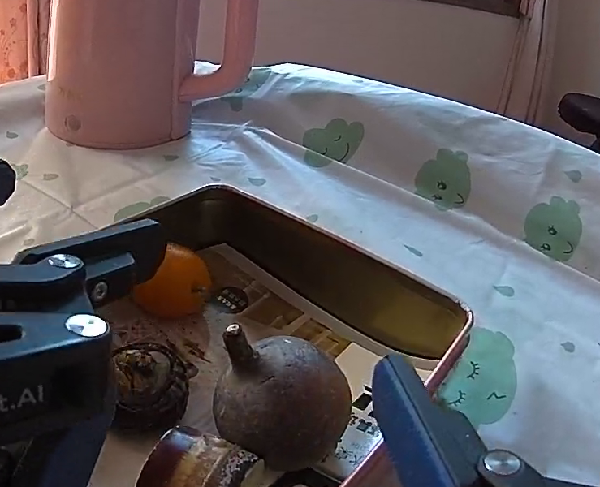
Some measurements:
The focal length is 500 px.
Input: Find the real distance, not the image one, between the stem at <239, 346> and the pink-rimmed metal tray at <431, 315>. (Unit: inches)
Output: Approximately 3.6in.
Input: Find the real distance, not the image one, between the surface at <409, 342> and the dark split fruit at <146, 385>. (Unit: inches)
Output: Approximately 4.7in.
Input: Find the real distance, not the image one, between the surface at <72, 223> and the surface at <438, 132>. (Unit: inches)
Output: Approximately 11.0in.
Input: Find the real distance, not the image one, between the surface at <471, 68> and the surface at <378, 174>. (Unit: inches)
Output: Approximately 71.7in.
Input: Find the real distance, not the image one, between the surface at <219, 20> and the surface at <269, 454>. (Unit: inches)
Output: Approximately 47.7in.
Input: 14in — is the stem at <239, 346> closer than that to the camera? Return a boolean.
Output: True
